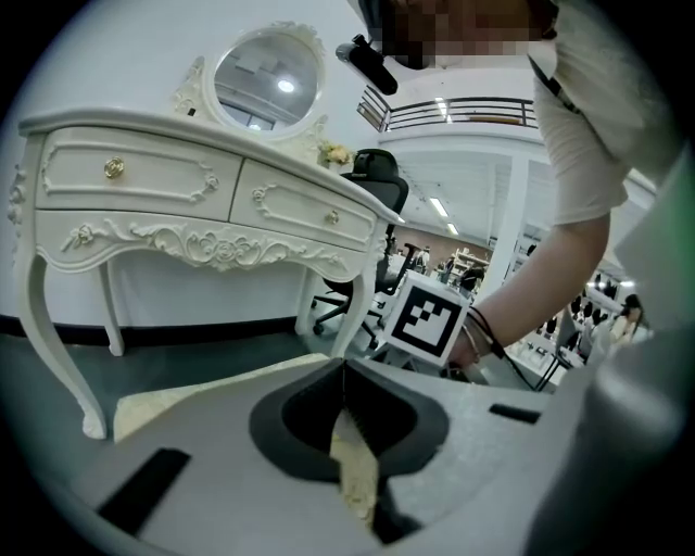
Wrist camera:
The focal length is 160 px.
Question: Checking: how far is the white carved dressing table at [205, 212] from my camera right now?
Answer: 21.1 cm

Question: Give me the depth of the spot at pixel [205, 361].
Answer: 53.2 cm

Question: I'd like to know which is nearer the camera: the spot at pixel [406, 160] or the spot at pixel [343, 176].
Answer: the spot at pixel [343, 176]

